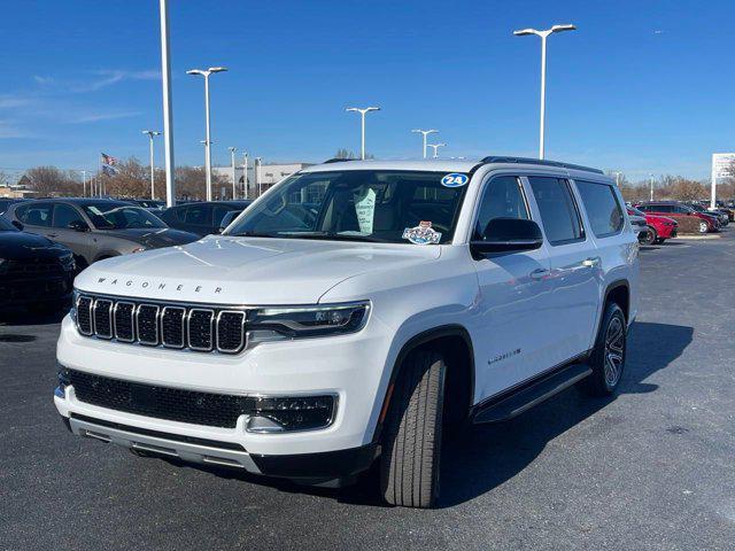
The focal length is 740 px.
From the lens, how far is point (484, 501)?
413cm

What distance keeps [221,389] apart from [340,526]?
3.36 ft

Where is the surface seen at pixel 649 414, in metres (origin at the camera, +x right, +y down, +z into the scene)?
(2.24, 1.11, 5.88)

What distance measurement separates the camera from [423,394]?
12.3 ft

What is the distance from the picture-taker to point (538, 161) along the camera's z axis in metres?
5.59

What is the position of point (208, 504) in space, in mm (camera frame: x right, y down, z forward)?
(-862, 1241, 4012)

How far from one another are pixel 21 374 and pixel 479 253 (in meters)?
4.75

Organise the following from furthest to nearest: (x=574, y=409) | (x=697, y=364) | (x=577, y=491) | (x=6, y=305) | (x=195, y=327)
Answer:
(x=6, y=305) → (x=697, y=364) → (x=574, y=409) → (x=577, y=491) → (x=195, y=327)

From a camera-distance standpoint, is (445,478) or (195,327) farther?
(445,478)

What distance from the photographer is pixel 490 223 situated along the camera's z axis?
4.27 m

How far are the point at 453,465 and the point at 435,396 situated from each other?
3.67ft

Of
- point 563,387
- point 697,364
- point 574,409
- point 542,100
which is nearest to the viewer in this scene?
point 563,387

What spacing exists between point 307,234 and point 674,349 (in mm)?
5482

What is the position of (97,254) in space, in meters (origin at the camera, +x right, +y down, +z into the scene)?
(-4.40, -0.35, 12.04)

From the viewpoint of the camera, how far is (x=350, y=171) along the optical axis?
5.20 meters

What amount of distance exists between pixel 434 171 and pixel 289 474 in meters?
2.31

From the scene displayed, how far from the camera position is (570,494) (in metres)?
4.24

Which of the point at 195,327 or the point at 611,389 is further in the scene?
the point at 611,389

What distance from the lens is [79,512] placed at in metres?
3.90

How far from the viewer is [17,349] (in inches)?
317

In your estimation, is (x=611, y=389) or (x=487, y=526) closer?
(x=487, y=526)

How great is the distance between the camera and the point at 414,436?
372 cm

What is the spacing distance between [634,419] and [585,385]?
0.66m
